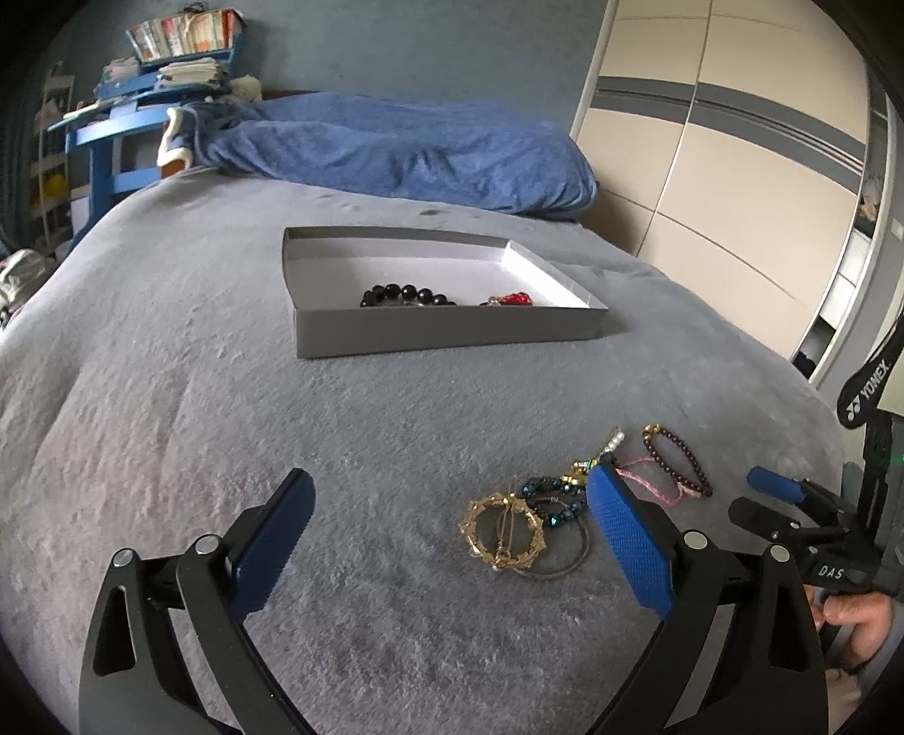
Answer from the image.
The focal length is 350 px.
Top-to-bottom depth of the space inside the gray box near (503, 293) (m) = 0.034
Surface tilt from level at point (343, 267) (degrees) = 3
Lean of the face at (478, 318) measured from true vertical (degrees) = 2
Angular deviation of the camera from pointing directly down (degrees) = 55
